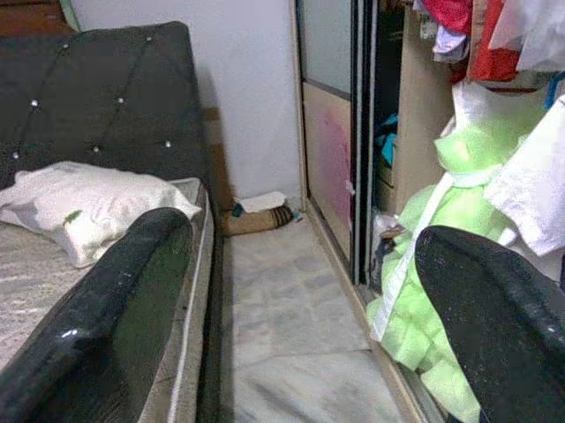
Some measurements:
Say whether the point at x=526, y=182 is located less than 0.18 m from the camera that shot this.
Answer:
no
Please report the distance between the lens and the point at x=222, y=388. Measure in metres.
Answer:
About 0.94 m.
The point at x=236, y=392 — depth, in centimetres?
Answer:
It's 92 cm away.
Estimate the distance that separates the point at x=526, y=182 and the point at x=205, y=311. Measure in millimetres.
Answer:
~785 mm
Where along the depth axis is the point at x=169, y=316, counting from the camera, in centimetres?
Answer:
The depth is 9 cm.
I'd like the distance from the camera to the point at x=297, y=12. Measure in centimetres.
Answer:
Maybe 145 cm.
